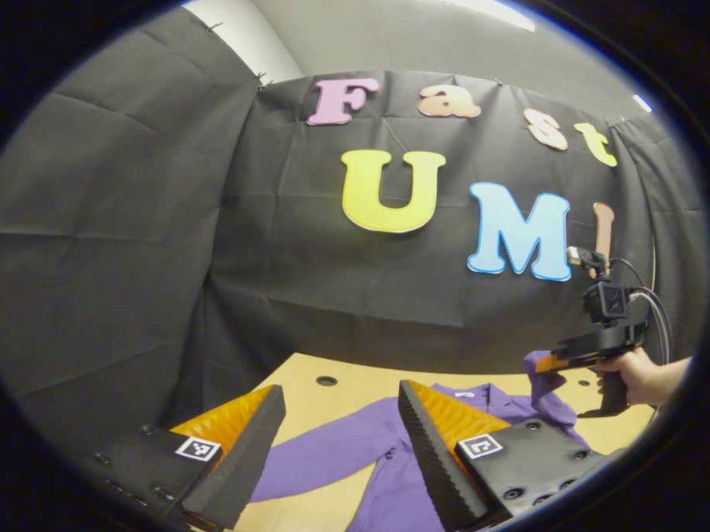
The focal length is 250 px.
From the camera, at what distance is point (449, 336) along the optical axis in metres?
0.510

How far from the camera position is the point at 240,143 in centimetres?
69.8

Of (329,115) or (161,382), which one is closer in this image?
(161,382)

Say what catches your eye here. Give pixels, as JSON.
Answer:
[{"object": "sleeve", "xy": [546, 395]}]

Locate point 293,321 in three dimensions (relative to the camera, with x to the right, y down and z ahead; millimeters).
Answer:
(-155, 161, 603)

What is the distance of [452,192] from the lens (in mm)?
524

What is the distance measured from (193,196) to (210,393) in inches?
30.63

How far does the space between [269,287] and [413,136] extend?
59.9cm

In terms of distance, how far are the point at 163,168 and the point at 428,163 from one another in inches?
25.58

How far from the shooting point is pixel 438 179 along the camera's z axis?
0.535 metres

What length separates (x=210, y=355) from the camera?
67.8 centimetres

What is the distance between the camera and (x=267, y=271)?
62.6cm

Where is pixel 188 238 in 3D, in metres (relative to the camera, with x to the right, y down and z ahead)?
(-0.460, -0.091, 0.577)

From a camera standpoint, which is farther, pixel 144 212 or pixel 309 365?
pixel 309 365

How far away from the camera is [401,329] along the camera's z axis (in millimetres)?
536

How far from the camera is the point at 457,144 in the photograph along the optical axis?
20.98 inches

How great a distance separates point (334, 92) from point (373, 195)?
49.5 cm
